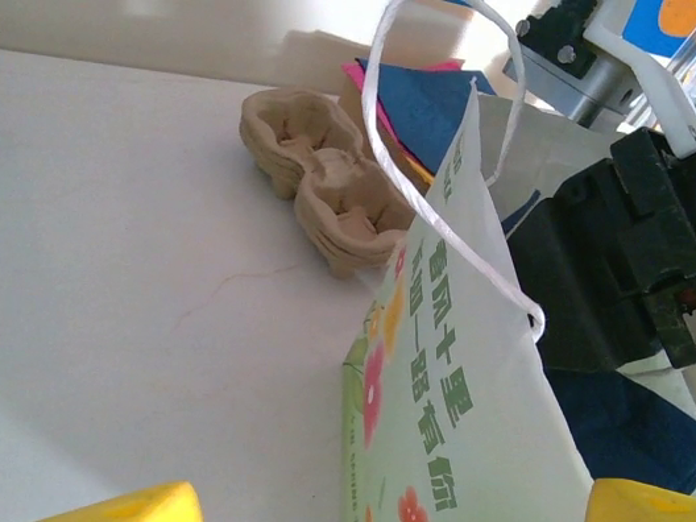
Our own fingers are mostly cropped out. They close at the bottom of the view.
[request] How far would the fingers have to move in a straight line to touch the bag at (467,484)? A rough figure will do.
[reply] ~0.10 metres
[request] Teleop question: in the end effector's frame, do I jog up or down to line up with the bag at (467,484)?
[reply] down
